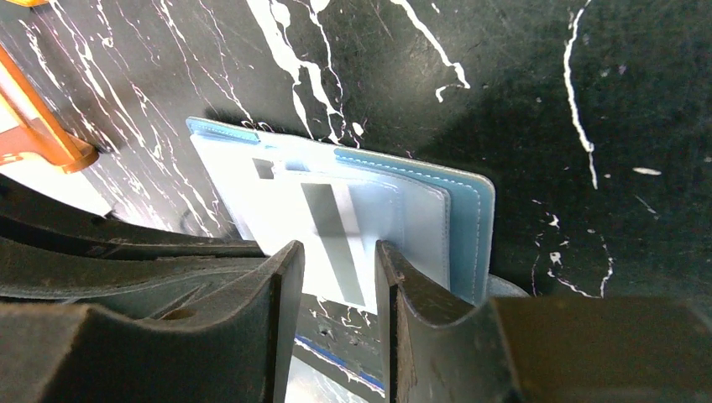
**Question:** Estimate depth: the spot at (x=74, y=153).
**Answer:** 363 millimetres

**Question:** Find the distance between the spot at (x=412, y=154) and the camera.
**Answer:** 116 millimetres

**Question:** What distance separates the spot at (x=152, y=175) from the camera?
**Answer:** 314 millimetres

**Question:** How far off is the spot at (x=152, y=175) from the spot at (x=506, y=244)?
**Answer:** 303 millimetres

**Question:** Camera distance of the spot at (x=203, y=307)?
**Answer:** 77 millimetres

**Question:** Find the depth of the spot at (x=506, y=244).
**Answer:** 114 millimetres

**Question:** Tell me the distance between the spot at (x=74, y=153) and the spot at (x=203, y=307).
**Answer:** 388 millimetres

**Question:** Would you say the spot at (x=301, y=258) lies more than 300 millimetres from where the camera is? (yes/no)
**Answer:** No

